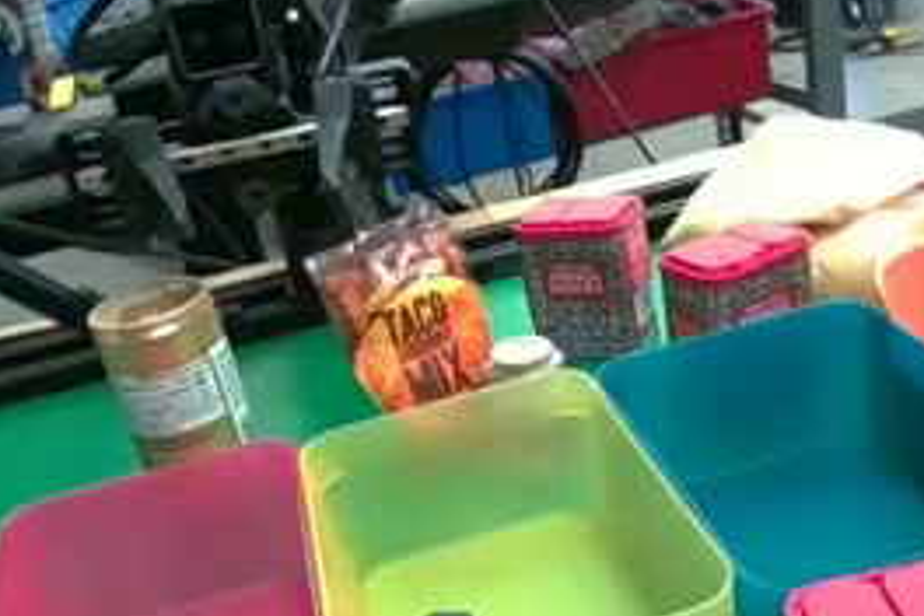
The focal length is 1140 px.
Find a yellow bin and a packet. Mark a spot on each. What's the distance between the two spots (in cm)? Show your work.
Yellow bin: at (498, 512), depth ≈ 48.9 cm
Packet: at (404, 302), depth ≈ 47.8 cm
Gap in the image plane ≈ 9.7 cm
Depth gap = 48.9 - 47.8 = 1.1 cm
Distance = √(gap in the image plane² + depth gap²) = √(9.7² + 1.1²) = 9.8 cm
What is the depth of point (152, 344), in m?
0.495
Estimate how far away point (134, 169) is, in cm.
53.6
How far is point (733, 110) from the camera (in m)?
2.807
